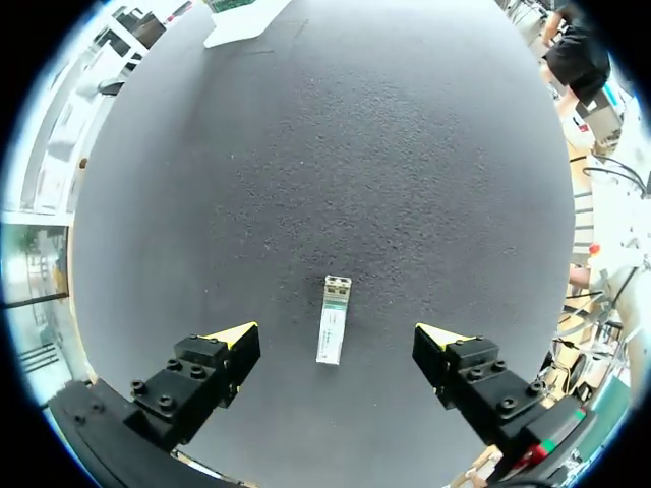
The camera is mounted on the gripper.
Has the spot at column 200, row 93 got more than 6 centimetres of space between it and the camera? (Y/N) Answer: Y
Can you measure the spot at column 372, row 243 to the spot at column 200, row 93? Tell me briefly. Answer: Around 20.2 centimetres, point to point.
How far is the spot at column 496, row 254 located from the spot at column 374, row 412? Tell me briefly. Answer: I get 14.6 centimetres.
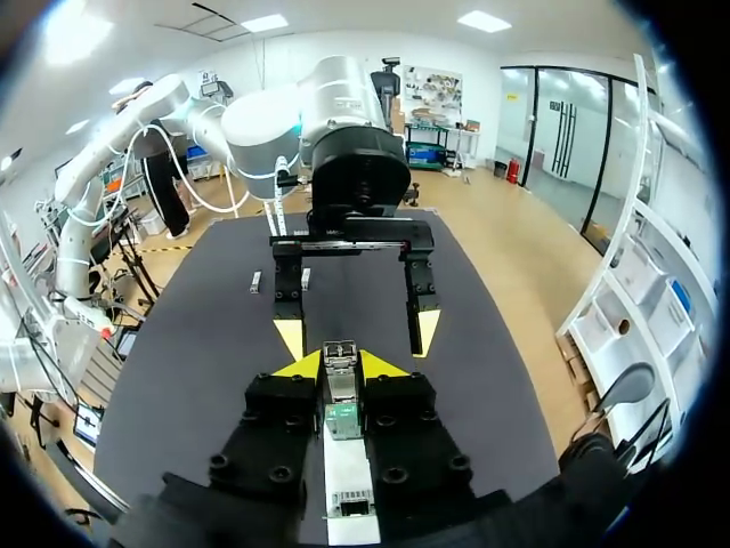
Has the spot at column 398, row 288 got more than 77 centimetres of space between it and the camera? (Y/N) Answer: N
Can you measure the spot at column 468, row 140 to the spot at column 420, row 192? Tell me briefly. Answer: Around 195.2 centimetres, point to point.
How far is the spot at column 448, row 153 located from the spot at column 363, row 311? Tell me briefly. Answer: I get 371.7 centimetres.
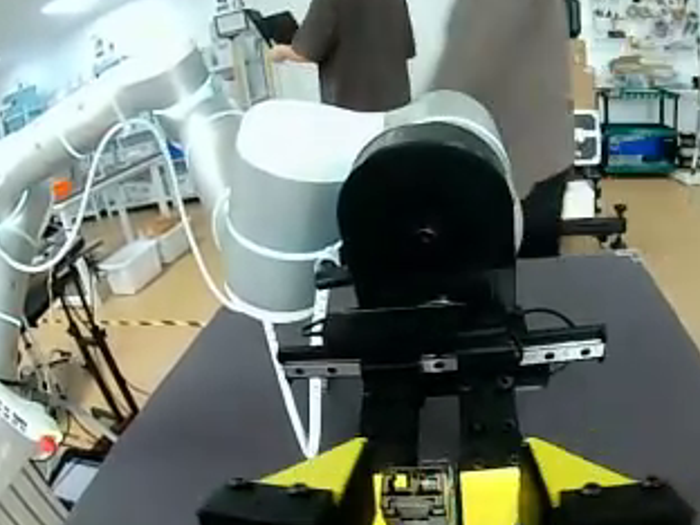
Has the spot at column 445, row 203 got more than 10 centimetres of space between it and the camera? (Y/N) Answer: Y
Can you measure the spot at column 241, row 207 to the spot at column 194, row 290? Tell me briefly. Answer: Around 269.6 centimetres, point to point.
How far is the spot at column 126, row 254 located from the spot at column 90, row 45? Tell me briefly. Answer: I get 296.6 centimetres.
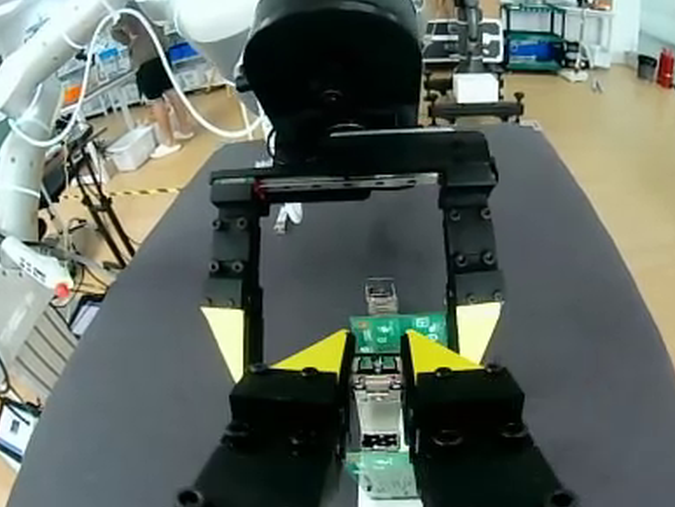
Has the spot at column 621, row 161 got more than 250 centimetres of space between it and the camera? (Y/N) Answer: N
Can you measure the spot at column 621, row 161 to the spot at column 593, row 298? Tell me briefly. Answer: Around 200.6 centimetres, point to point.
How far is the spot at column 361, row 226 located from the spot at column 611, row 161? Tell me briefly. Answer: I get 200.0 centimetres.
